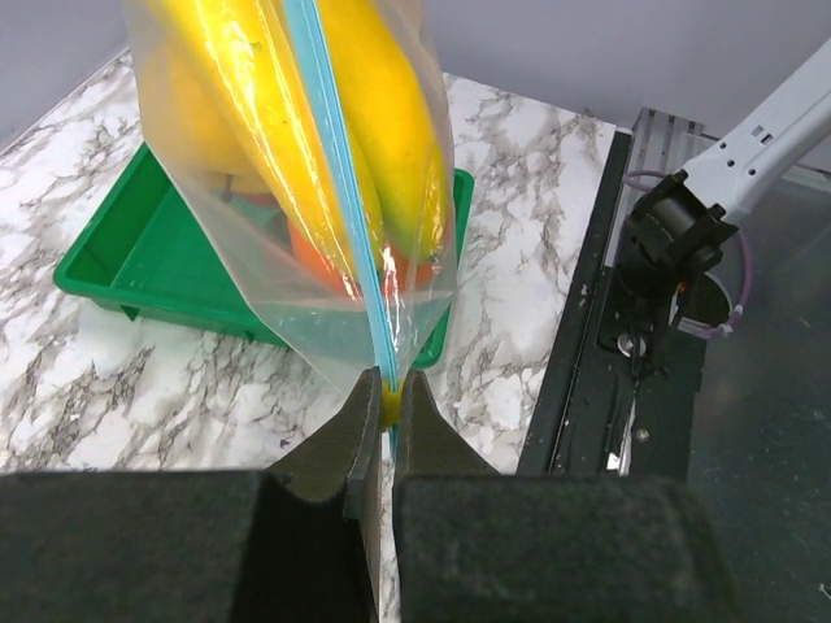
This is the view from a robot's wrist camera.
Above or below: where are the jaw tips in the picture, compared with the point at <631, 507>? above
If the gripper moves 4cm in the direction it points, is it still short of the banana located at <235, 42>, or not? yes
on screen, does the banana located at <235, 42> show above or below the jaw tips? above
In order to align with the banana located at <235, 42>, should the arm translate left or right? left
